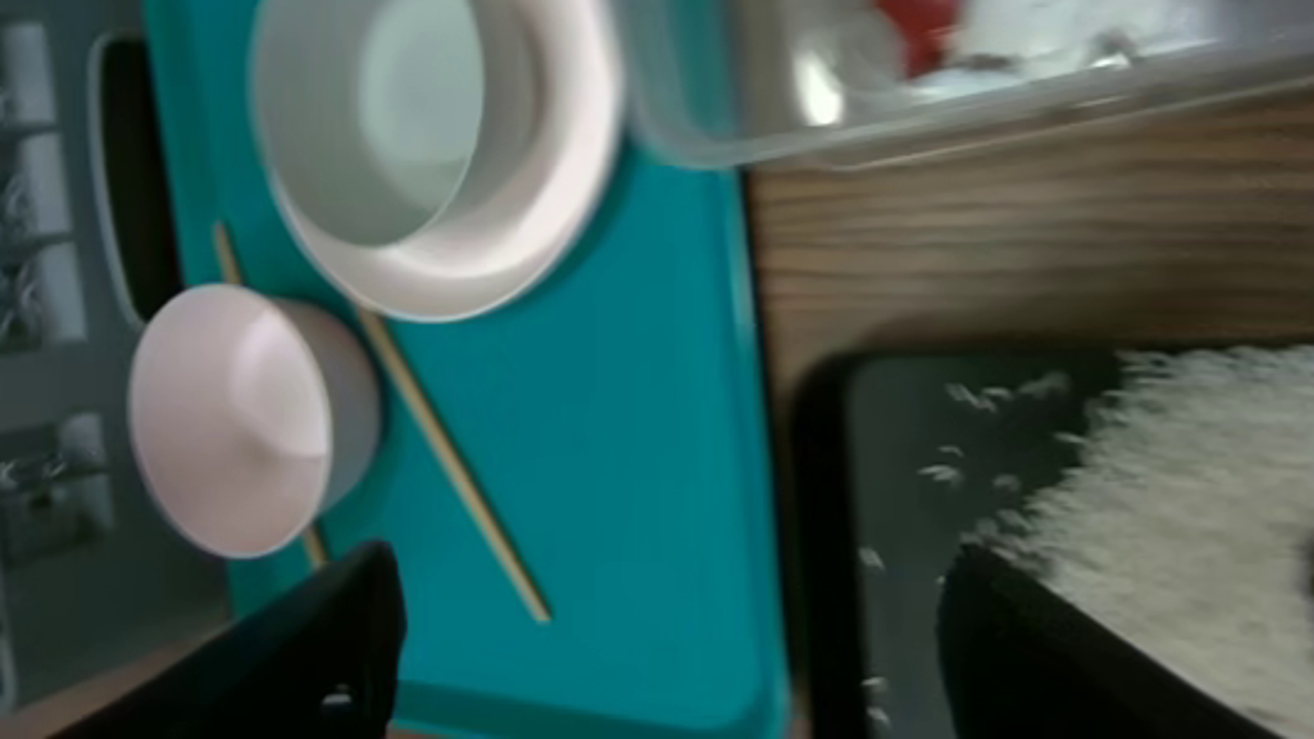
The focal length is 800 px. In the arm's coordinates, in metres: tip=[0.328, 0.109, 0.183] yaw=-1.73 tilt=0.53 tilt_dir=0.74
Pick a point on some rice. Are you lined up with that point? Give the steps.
Rice: pixel (1253, 446)
Where the gripper would land: (910, 339)
Gap right in the picture ≈ 0.097 m
Gap up in the picture ≈ -0.023 m
Picture right, in the arm's axes = (cos(yaw), sin(yaw)) = (cos(-1.73), sin(-1.73)) = (-0.159, -0.987)
Picture up, in the arm's axes = (-sin(yaw), cos(yaw)) = (0.987, -0.159)
Move = gap right × picture right + gap up × picture up = 0.097 × (-0.159, -0.987) + (-0.023) × (0.987, -0.159) = (-0.038, -0.092) m
Target = tip + move = (0.328, 0.109) + (-0.038, -0.092) = (0.290, 0.017) m
Length of the move = √((-0.038)² + (-0.092)²) = 0.100 m
Lined up (within 0.02 m)? 0.100 ≥ 0.02, so no
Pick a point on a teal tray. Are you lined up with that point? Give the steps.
Teal tray: pixel (594, 384)
Where the gripper would land: (910, 339)
Gap right in the picture ≈ -0.120 m
Gap up in the picture ≈ -0.027 m
Picture right, in the arm's axes = (cos(yaw), sin(yaw)) = (cos(-1.73), sin(-1.73)) = (-0.159, -0.987)
Picture up, in the arm's axes = (-sin(yaw), cos(yaw)) = (0.987, -0.159)
Move = gap right × picture right + gap up × picture up = -0.120 × (-0.159, -0.987) + (-0.027) × (0.987, -0.159) = (-0.008, 0.123) m
Target = tip + move = (0.328, 0.109) + (-0.008, 0.123) = (0.320, 0.232) m
Length of the move = √((-0.008)² + 0.123²) = 0.123 m
Lined up (within 0.02 m)? 0.123 ≥ 0.02, so no
